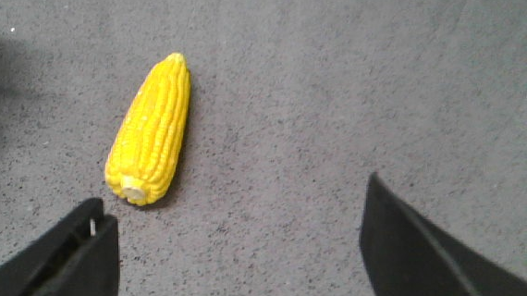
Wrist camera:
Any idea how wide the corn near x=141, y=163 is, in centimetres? 4.9 cm.
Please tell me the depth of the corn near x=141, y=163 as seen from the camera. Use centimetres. 33.4 cm.
